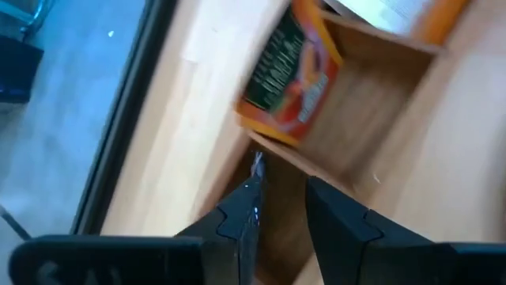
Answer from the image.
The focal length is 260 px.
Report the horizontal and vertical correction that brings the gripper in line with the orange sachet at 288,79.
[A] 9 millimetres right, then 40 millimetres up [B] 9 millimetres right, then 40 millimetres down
[A]
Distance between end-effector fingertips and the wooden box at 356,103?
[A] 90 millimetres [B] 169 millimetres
[A]
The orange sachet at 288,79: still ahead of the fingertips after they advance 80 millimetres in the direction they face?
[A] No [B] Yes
[A]
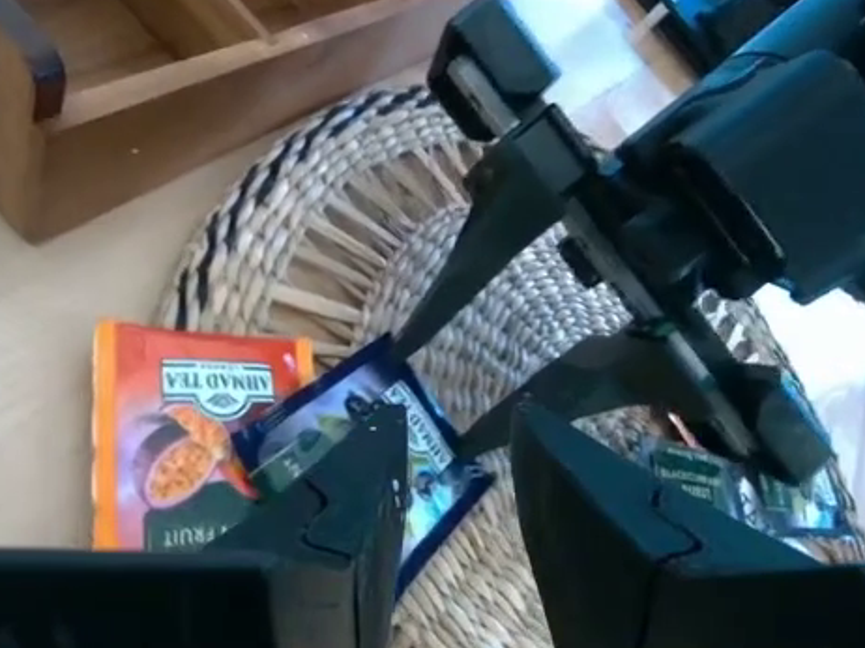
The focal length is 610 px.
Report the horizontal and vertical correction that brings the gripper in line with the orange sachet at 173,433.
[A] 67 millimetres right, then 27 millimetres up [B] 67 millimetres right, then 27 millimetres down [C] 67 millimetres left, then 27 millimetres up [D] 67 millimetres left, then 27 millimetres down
[D]
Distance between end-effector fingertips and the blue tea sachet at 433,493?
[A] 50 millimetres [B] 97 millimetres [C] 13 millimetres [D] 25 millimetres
[B]
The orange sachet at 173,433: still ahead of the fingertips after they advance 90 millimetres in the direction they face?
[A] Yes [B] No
[B]
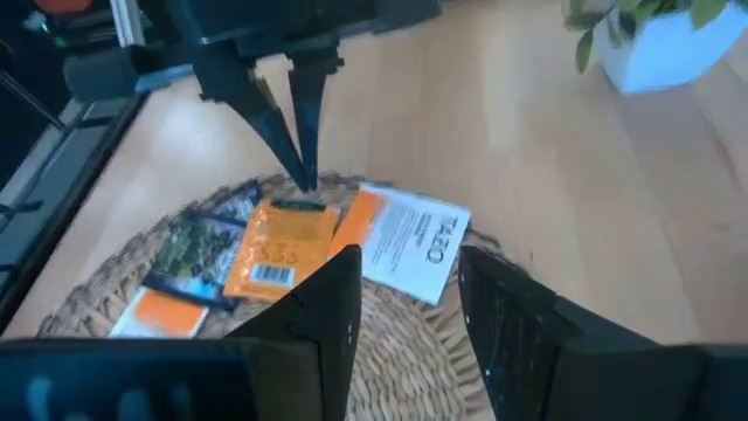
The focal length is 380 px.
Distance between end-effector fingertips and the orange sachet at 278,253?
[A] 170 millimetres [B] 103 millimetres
[A]
